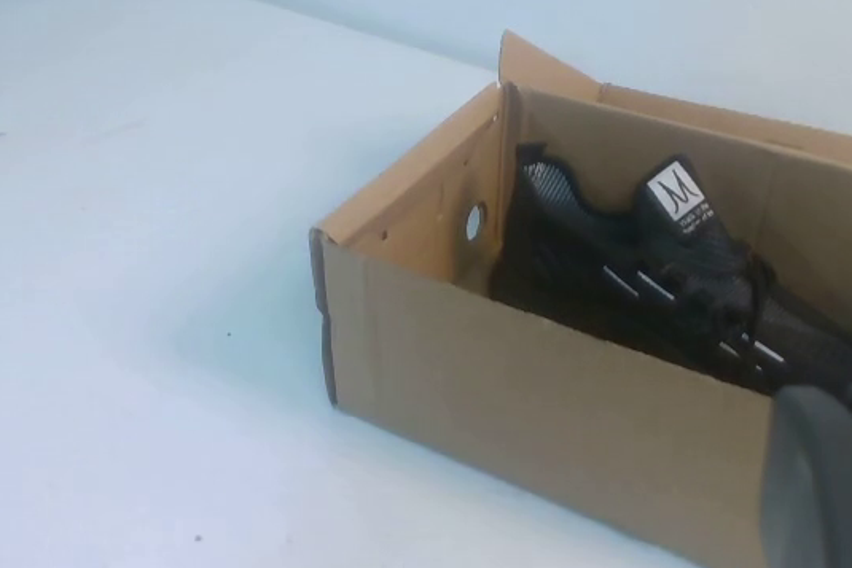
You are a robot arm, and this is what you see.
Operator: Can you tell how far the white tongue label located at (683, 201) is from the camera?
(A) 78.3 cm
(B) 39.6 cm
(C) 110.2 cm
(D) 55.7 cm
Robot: D
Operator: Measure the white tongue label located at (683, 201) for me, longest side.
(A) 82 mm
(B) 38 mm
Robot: B
